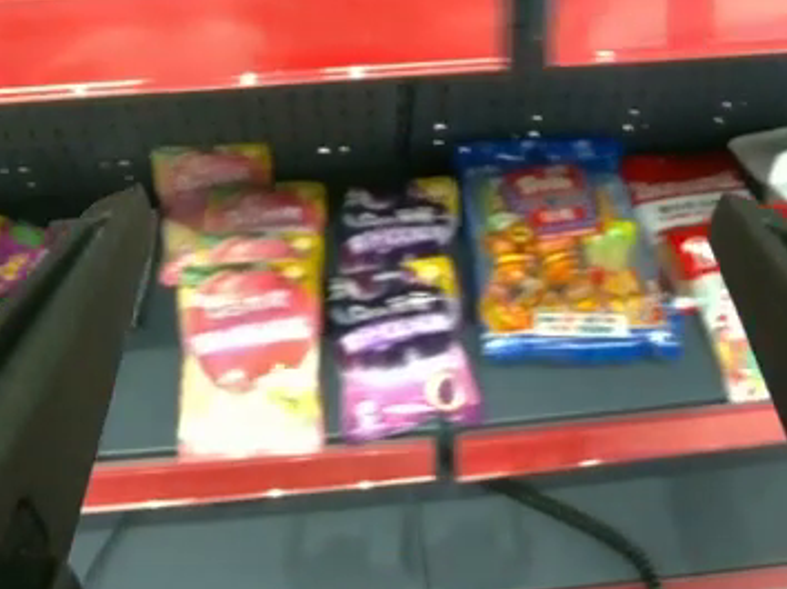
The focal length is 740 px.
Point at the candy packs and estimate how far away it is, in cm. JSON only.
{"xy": [405, 301], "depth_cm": 63.5}
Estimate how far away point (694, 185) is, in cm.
71.4
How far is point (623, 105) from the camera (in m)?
0.719
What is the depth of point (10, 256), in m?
0.680
